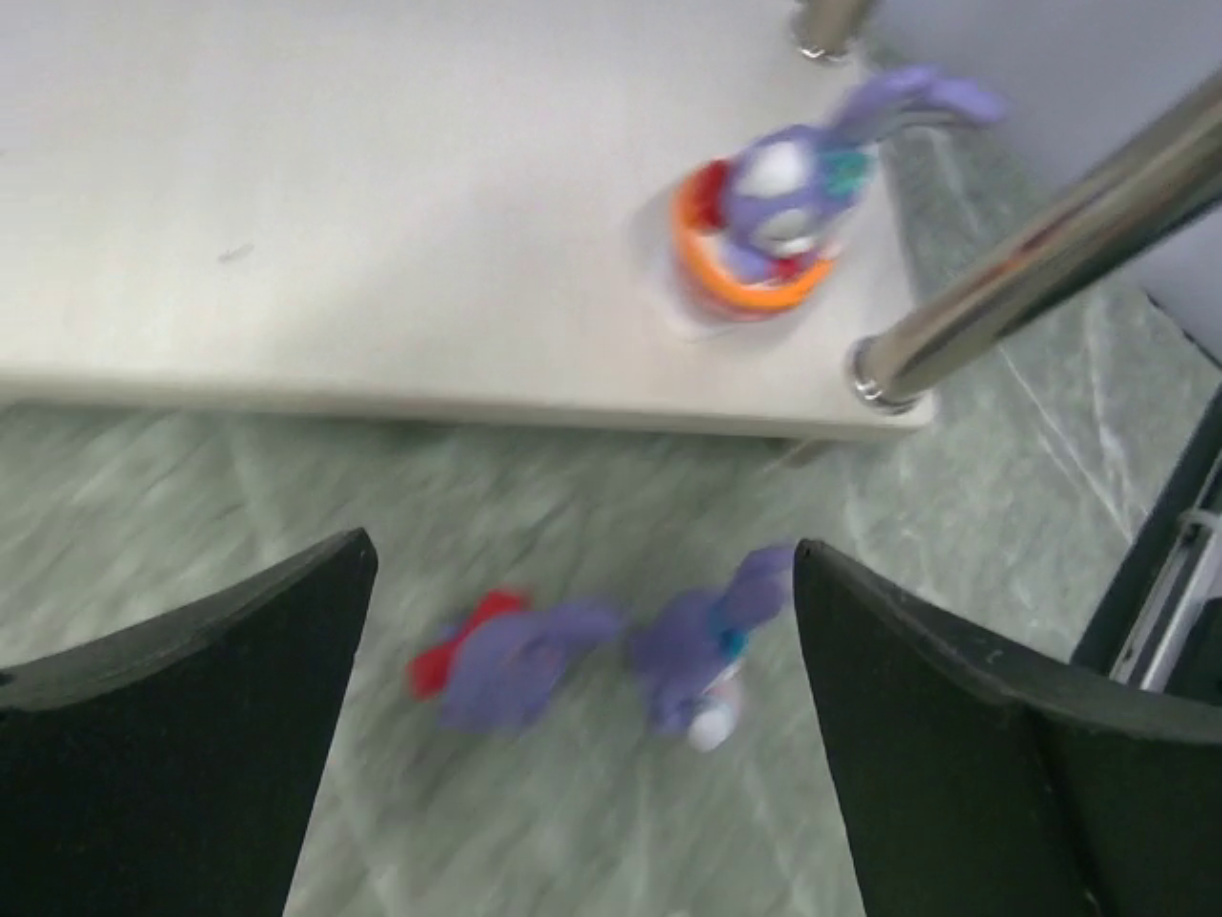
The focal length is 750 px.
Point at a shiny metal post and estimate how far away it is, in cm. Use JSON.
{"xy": [1159, 180], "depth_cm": 16.4}
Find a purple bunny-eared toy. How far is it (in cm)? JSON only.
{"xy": [791, 186], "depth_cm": 18.2}
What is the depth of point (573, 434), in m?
0.29
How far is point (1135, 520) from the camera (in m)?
0.37
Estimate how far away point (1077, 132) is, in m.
0.44
